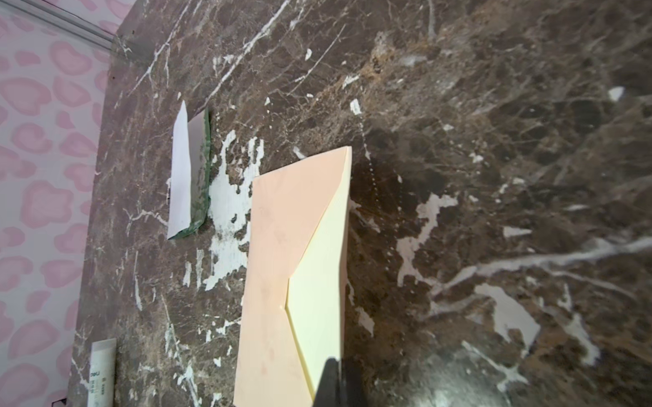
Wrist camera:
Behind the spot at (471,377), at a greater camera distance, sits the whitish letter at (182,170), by 17.0 cm.
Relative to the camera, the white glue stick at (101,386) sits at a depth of 36.9 cm.
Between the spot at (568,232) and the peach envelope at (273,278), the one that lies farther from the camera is the peach envelope at (273,278).
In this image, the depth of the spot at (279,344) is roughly 18.6 cm.
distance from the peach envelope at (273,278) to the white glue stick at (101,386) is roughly 33.8 cm
